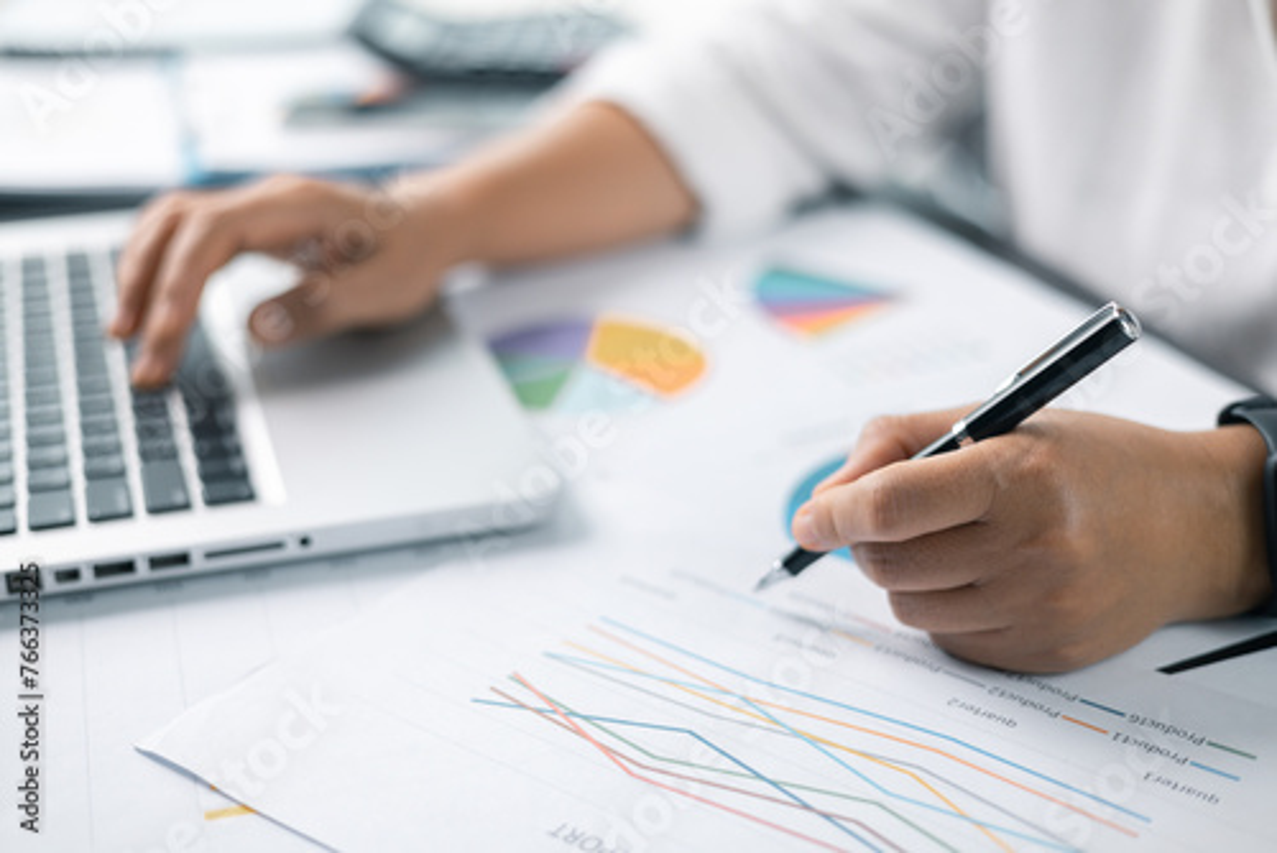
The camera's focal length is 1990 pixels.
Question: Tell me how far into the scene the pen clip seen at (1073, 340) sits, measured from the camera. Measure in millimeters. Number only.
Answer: 527

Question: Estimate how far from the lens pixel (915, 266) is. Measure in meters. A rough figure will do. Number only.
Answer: 0.75

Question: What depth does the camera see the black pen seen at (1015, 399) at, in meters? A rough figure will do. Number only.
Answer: 0.54

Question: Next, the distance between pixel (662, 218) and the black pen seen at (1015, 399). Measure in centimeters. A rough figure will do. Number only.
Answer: 26

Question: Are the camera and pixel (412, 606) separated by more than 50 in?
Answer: no

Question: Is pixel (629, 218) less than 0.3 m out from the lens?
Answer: no

